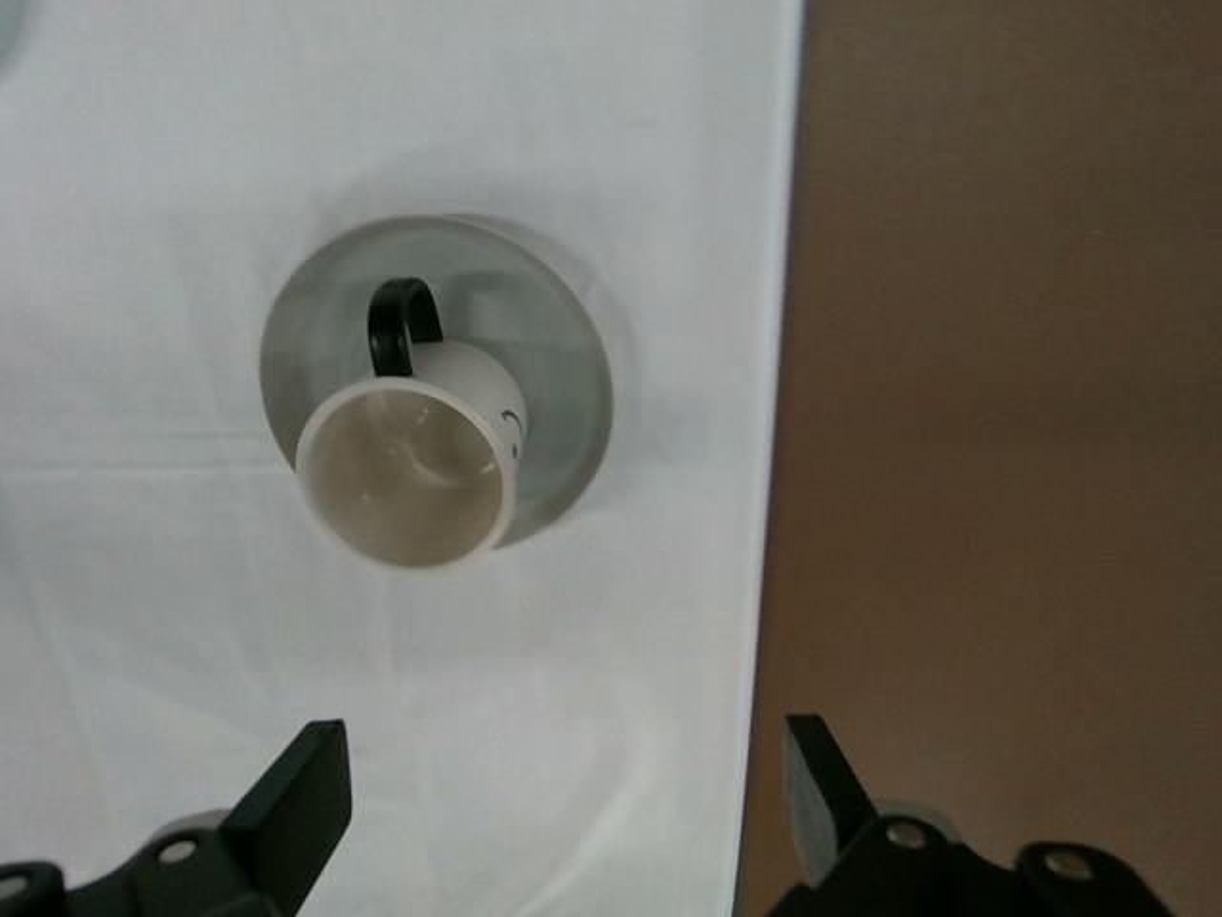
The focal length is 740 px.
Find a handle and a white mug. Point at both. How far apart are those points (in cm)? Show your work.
Handle: pixel (401, 306), depth ≈ 31.2 cm
White mug: pixel (409, 453), depth ≈ 38.7 cm
Gap in the image plane ≈ 6.4 cm
Depth gap = 38.7 − 31.2 = 7.5 cm
Distance = √(gap in the image plane² + depth gap²) = √(6.4² + 7.5²) = 9.9 cm
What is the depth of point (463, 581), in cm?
44.2
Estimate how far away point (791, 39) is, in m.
0.319
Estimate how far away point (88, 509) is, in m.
0.431
